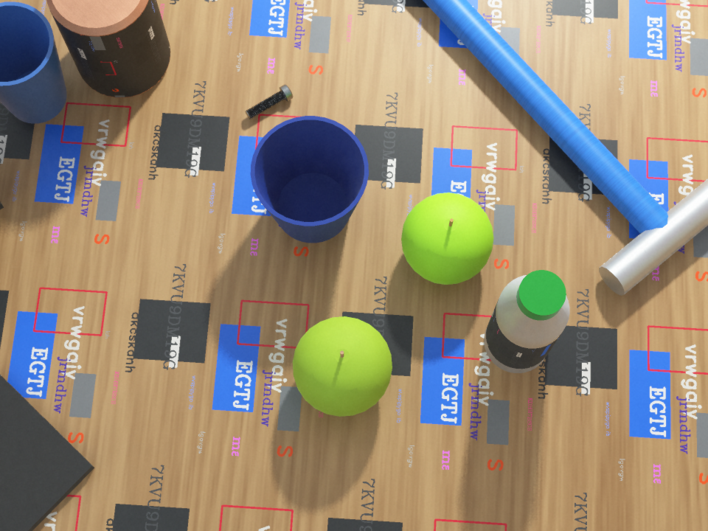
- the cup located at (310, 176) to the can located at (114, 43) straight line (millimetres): 176
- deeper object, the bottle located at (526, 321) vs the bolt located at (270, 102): bolt
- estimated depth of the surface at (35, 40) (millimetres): 932
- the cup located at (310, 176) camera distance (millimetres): 945
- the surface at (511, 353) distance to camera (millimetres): 856
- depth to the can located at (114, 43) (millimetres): 881
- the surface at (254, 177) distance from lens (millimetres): 869
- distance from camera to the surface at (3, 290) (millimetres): 923
